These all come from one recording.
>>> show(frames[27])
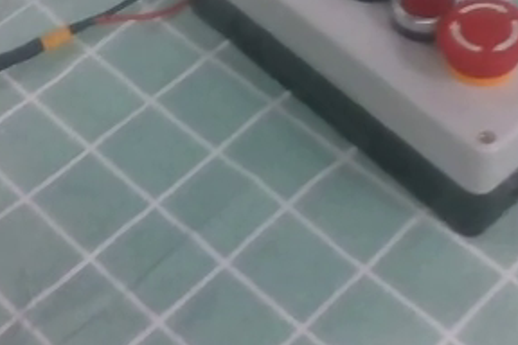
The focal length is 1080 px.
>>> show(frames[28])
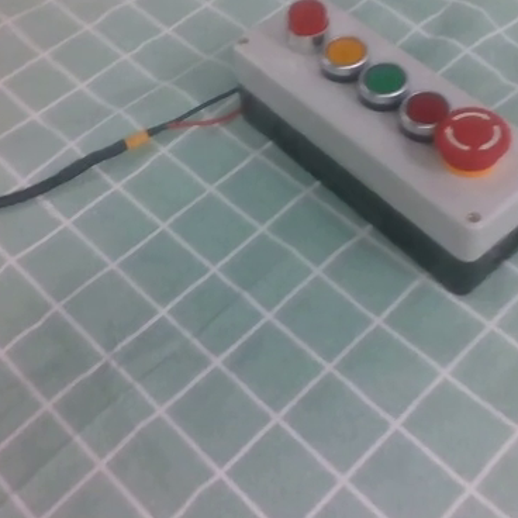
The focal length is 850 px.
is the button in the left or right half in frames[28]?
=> Right
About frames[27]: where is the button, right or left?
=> Right
